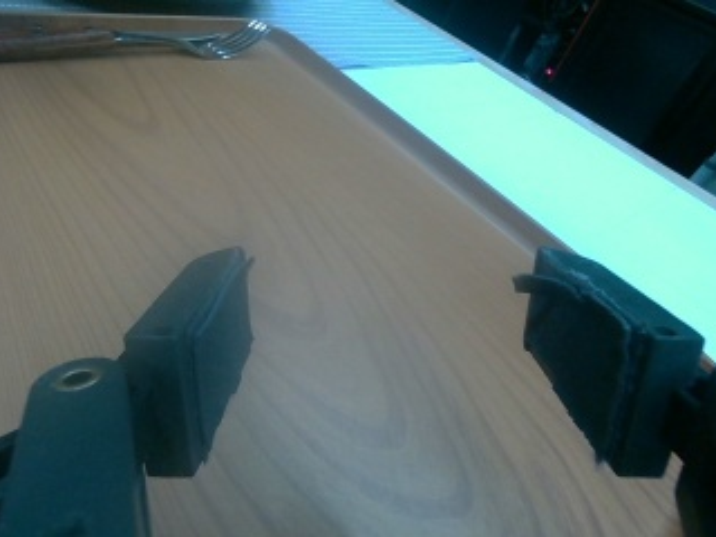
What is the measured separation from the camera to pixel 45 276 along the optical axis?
0.159 meters

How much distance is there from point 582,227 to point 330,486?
9.17 inches

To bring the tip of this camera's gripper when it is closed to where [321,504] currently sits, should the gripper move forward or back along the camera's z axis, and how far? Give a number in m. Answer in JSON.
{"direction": "forward", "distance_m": 0.020}

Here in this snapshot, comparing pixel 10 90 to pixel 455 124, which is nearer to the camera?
pixel 10 90

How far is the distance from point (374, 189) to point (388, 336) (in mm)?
96

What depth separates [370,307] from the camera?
7.51 inches

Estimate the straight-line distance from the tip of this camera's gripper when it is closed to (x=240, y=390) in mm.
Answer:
65

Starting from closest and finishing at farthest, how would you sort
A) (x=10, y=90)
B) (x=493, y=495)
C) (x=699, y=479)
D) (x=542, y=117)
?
1. (x=699, y=479)
2. (x=493, y=495)
3. (x=10, y=90)
4. (x=542, y=117)

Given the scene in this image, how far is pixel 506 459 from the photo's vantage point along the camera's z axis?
160mm

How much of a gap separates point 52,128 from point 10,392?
134 mm

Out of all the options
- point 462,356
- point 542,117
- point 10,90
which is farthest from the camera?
point 542,117

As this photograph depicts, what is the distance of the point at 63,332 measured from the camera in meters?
0.147

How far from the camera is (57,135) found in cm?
21.1

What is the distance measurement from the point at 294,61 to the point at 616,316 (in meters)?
0.314

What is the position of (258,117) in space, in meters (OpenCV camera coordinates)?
(-0.055, -0.084, 0.270)

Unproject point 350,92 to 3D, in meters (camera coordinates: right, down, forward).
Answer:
(-0.005, -0.115, 0.317)

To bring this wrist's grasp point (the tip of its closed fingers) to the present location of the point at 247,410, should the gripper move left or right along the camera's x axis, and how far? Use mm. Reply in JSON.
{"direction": "left", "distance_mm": 40}

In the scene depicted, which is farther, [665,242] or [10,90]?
[665,242]

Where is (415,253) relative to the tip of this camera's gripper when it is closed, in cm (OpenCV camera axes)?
(1.9, -1.3, 11.1)

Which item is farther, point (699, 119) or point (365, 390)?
point (699, 119)

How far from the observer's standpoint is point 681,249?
31.4 centimetres

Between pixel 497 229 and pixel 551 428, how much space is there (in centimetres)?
11.4

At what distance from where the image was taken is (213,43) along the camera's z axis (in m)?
0.319

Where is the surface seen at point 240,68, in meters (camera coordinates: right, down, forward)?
(-0.075, -0.128, 0.308)

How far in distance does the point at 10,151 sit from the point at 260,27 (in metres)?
0.207

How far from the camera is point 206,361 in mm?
79

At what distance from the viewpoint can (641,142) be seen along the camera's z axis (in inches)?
61.31
